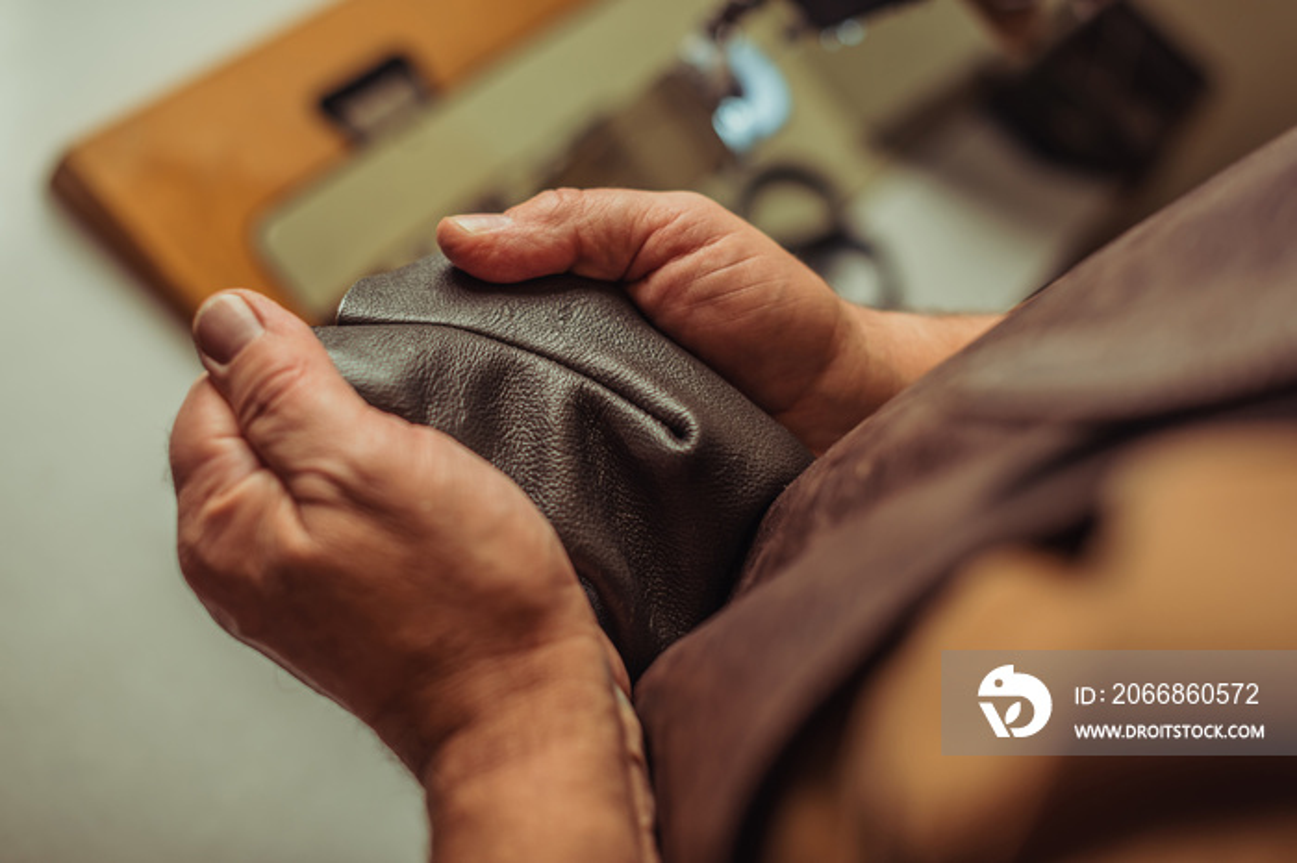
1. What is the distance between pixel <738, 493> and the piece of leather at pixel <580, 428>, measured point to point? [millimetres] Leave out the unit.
48
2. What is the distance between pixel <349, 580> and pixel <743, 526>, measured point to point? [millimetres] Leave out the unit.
111
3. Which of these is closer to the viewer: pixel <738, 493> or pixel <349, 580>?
pixel <349, 580>
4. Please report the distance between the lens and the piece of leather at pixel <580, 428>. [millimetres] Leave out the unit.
267
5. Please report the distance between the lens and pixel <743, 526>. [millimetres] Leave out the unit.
276
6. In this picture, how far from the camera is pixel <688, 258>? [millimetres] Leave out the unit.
306
